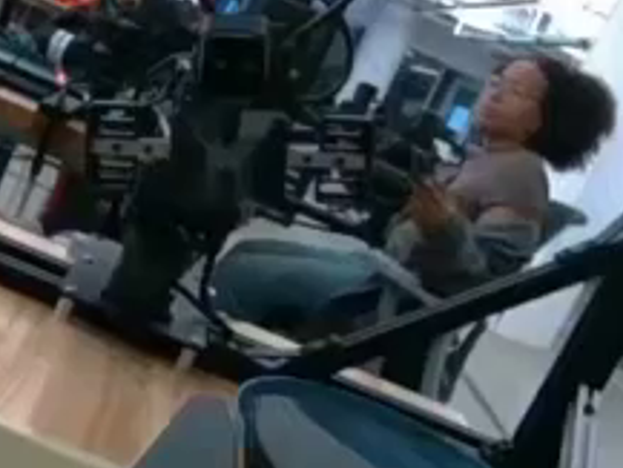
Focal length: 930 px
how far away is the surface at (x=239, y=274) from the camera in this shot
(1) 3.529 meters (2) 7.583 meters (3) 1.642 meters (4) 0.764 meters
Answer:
4
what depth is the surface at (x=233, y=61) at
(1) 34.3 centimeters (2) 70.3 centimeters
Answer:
2
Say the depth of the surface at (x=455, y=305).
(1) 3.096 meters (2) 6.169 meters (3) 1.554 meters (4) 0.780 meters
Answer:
4
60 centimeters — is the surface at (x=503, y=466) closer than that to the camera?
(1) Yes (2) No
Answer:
2
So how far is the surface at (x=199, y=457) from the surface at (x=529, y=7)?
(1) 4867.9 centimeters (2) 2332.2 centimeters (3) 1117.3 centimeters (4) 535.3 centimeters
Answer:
4
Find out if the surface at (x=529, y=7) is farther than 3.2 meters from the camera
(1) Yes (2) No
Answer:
1
